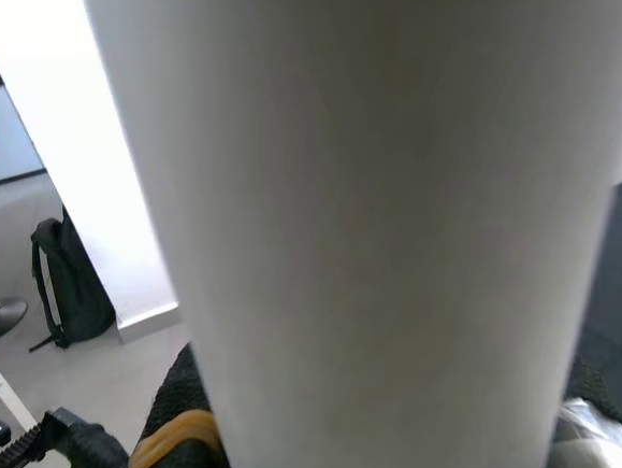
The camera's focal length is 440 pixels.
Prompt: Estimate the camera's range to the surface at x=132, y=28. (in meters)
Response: 0.047 meters.

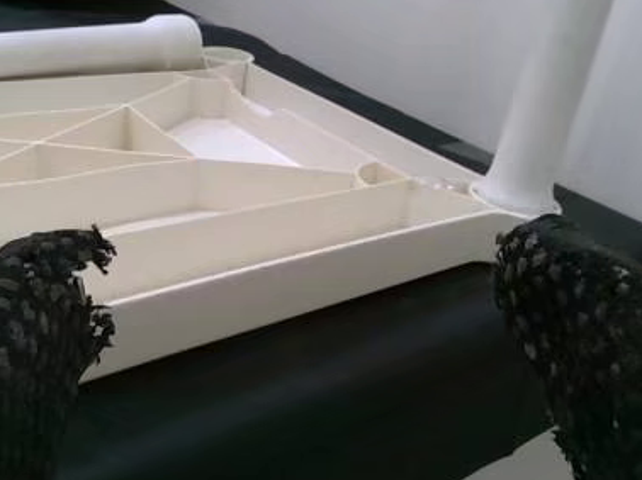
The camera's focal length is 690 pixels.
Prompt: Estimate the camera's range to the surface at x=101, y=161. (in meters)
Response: 0.385 meters.

